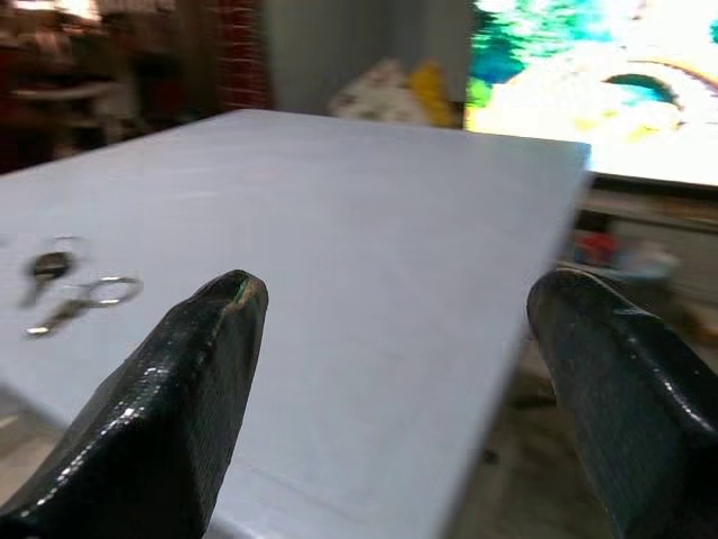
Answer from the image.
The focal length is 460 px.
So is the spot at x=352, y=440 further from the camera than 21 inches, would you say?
no
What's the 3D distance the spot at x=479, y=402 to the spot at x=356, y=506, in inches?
3.5
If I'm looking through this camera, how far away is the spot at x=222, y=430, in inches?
2.9
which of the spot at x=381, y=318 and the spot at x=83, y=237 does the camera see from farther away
spot at x=83, y=237
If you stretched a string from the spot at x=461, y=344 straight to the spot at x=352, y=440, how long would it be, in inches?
4.0
